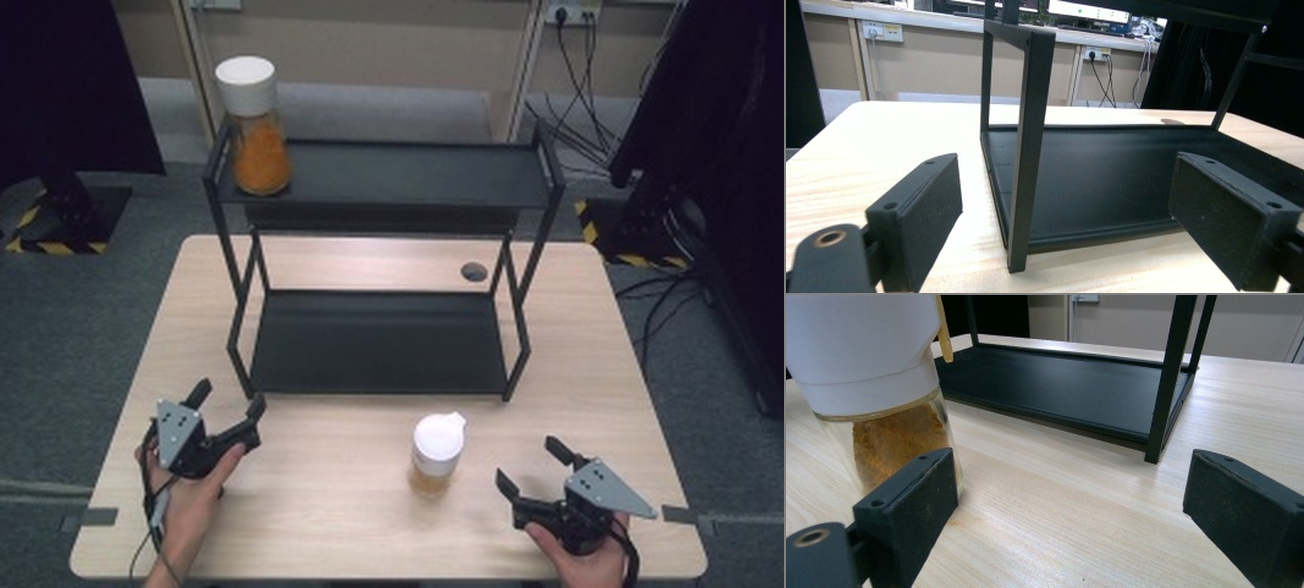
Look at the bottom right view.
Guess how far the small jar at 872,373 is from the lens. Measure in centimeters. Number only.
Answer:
14.0
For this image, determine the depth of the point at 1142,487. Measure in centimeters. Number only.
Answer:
22.7
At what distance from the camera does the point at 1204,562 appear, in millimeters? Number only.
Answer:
167
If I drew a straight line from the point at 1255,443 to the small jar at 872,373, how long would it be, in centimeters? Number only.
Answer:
34.3
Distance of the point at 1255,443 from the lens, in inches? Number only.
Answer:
10.9
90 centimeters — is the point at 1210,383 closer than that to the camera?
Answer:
Yes
